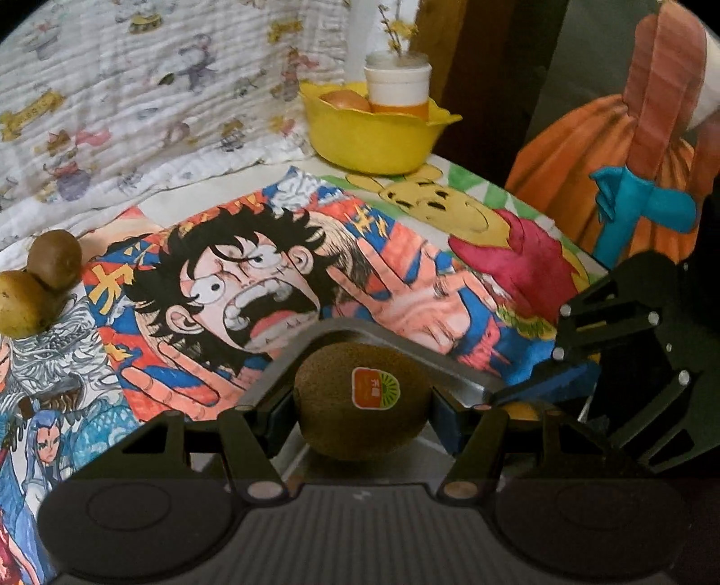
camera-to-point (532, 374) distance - 6.8 in
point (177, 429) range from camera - 3.2 in
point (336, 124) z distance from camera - 13.9 in
